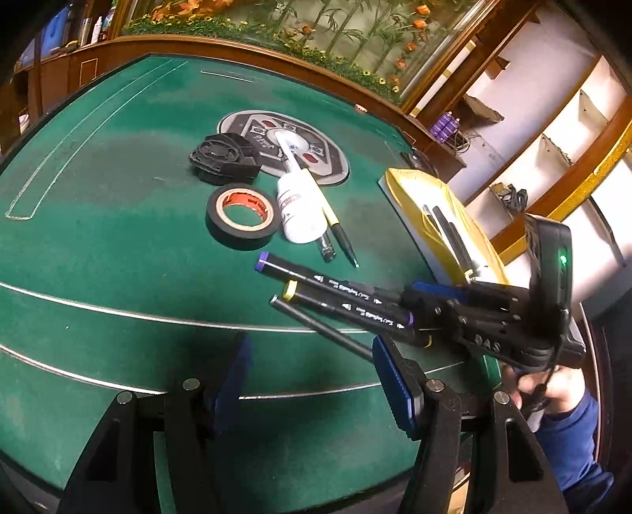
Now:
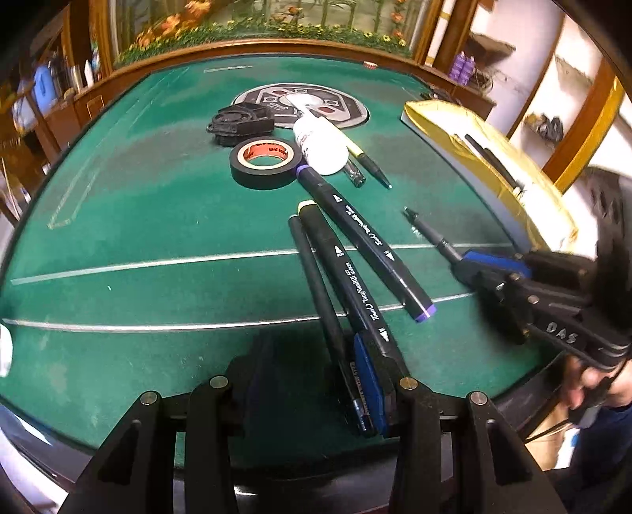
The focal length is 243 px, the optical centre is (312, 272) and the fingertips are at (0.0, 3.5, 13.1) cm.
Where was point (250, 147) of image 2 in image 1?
[230, 194]
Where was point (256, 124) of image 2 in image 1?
[241, 168]
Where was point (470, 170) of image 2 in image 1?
[431, 250]
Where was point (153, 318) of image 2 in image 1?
[112, 374]
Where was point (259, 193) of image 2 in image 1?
[231, 253]
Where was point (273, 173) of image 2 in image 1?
[250, 237]
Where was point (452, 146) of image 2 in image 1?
[421, 224]
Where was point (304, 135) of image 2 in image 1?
[289, 197]
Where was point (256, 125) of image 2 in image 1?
[241, 169]
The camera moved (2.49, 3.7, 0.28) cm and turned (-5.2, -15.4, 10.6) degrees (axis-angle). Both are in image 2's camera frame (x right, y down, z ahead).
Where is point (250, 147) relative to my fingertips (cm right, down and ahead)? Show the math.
In image 1: (230, 194)
Lens distortion: too large to triangulate
Estimated depth ≈ 18.5 cm
Right of the camera ≈ -5.3 cm
Down from the camera ≈ -10.8 cm
From the fingertips = (right, down, depth) − fingertips = (-5.3, -10.8, 18.5) − (0.0, 3.5, 13.1) = (-5.3, -14.3, 5.4) cm
Between the fingers? no
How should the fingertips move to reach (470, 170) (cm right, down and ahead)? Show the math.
In image 1: (431, 250)
Lens distortion: too large to triangulate
Estimated depth ≈ 21.8 cm
Right of the camera ≈ 18.3 cm
Down from the camera ≈ -11.8 cm
From the fingertips = (right, down, depth) − fingertips = (18.3, -11.8, 21.8) − (0.0, 3.5, 13.1) = (18.3, -15.3, 8.7) cm
Between the fingers? no
